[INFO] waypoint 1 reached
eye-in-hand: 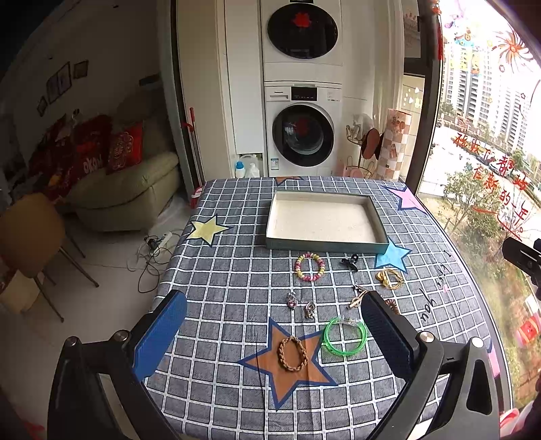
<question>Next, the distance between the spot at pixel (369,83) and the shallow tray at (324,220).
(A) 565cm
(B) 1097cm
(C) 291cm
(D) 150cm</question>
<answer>D</answer>
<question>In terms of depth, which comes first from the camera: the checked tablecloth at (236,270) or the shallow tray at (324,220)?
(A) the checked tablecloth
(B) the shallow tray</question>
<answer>A</answer>
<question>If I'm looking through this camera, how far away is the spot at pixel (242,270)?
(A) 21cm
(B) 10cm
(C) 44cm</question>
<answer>C</answer>
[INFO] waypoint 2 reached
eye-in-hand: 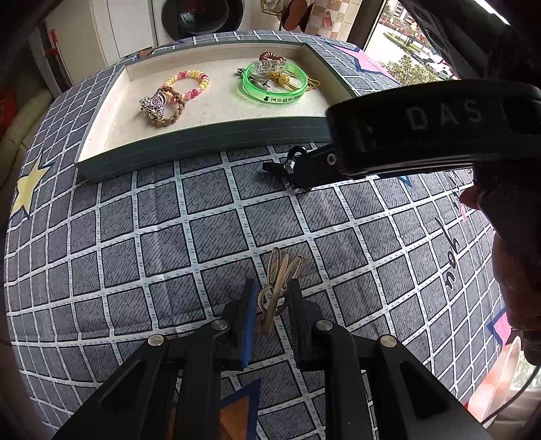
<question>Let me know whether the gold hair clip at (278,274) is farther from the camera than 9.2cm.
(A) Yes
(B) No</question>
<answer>A</answer>
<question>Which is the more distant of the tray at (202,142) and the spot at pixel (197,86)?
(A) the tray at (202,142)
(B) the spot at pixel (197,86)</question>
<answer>B</answer>
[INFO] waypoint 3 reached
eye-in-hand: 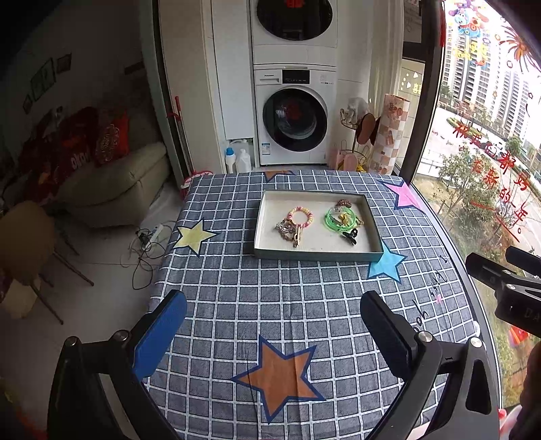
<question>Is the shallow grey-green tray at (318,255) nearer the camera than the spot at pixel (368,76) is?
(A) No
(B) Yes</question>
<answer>B</answer>
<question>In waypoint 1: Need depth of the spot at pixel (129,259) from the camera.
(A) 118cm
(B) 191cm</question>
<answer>A</answer>
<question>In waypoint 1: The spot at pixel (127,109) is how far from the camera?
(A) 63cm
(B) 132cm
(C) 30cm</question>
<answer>B</answer>
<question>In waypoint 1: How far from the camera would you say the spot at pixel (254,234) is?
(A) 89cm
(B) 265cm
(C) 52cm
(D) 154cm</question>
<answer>C</answer>
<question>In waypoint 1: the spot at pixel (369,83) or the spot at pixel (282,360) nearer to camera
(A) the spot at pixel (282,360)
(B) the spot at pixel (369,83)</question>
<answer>A</answer>
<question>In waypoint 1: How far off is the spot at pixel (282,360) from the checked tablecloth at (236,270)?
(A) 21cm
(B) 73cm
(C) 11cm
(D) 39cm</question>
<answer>A</answer>
